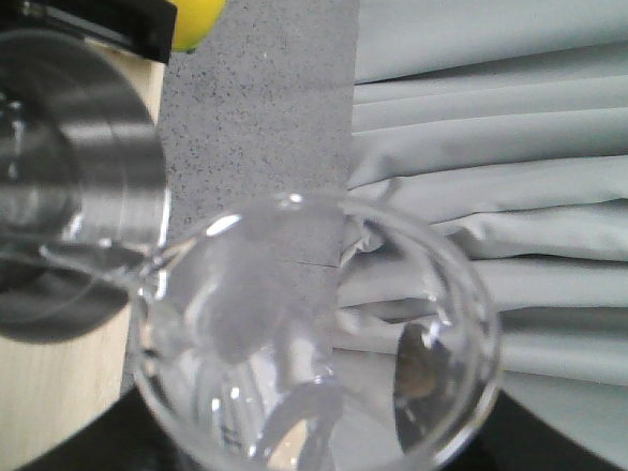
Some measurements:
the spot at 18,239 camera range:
3.8 inches
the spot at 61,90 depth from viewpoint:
3.5 inches
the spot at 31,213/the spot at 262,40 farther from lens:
the spot at 262,40
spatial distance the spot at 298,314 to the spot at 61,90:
2.2 inches
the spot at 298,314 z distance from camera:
3.6 inches
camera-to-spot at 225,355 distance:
4.1 inches
